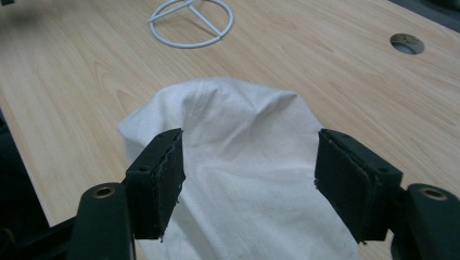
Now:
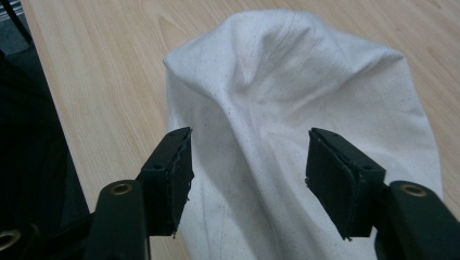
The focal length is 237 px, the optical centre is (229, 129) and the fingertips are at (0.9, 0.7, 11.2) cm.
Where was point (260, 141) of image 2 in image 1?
[195, 175]
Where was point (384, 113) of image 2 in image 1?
[297, 136]
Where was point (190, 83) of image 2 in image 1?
[134, 142]
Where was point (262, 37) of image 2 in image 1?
[182, 101]
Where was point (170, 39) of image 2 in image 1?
[128, 106]
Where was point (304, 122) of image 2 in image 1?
[238, 154]
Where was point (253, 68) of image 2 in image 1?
[180, 123]
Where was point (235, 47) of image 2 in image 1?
[164, 111]
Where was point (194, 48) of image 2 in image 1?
[135, 116]
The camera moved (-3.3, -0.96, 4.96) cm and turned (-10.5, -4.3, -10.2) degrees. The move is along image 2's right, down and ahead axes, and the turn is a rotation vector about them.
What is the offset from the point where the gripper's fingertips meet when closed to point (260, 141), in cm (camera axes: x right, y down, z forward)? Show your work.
Same point in image 1: (195, 175)
Lens distortion: small
With the camera's turn undone = (195, 175) rotated by (10.5, 4.3, 10.2) degrees = (210, 126)
Parallax in x = 210 − 260 = -50 px
Pixels from centre = 210 − 229 = -19 px
Depth = (focal length × move right − pixels from centre × move ahead) / parallax = (237 × (-3.3) − (-19) × 4.96) / (-50) = (-782.1 − (-94.24)) / (-50) = -687.86 / (-50) = 13.8 cm
Right of the camera = (x − centre x) × depth / focal length = (260 − 229) × 13.8 / 237 = 1.8 cm
Down from the camera = (y − centre y) × depth / focal length = (141 − 129) × 13.8 / 237 = 0.7 cm
From the fingertips = (right, down, depth) − fingertips = (1.8, 0.7, 13.8) − (0.9, 0.7, 11.2) = (0.9, 0.0, 2.6) cm
Would the fingertips close on that exact spot? no
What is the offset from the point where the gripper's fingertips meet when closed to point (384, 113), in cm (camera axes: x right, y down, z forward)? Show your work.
Same point in image 1: (297, 136)
Lens distortion: small
With the camera's turn undone = (297, 136) rotated by (10.5, 4.3, 10.2) degrees = (319, 106)
Parallax in x = 319 − 384 = -65 px
Pixels from centre = 319 − 229 = 90 px
Depth = (focal length × move right − pixels from centre × move ahead) / parallax = (237 × (-3.3) − 90 × 4.96) / (-65) = (-782.1 − 446.4) / (-65) = -1228.5 / (-65) = 18.9 cm
Right of the camera = (x − centre x) × depth / focal length = (384 − 229) × 18.9 / 237 = 12.4 cm
Down from the camera = (y − centre y) × depth / focal length = (113 − 129) × 18.9 / 237 = -1.3 cm
From the fingertips = (right, down, depth) − fingertips = (12.4, -1.3, 18.9) − (0.9, 0.7, 11.2) = (11.5, -2.0, 7.7) cm
Would the fingertips close on that exact spot? no
